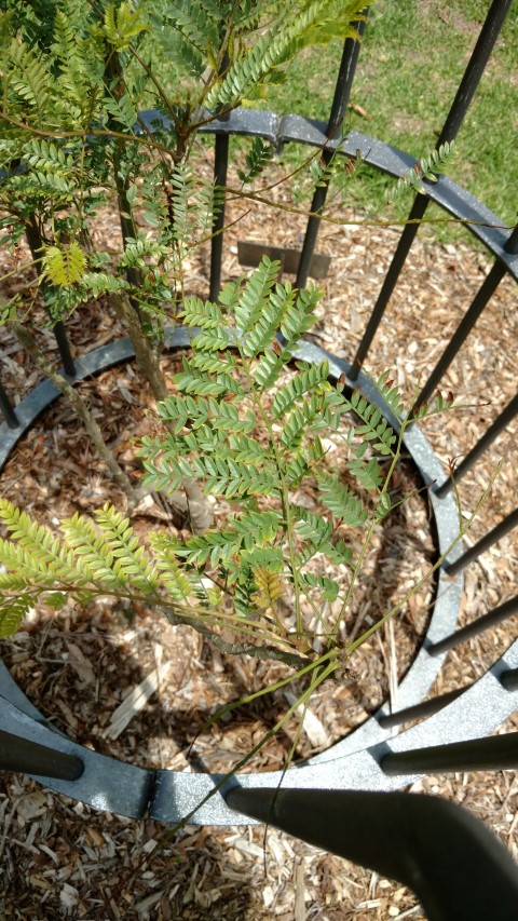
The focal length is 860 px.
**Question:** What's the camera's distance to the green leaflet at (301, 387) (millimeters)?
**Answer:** 849 mm.

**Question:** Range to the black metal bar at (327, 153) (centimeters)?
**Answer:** 118.0 cm.

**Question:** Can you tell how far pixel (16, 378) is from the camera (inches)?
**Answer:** 59.5 in.

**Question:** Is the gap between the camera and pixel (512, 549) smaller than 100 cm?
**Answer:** No.

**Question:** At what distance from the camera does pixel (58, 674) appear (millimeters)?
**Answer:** 1269 mm.

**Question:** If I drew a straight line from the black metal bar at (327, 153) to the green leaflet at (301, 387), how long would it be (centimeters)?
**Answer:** 48.3 cm.

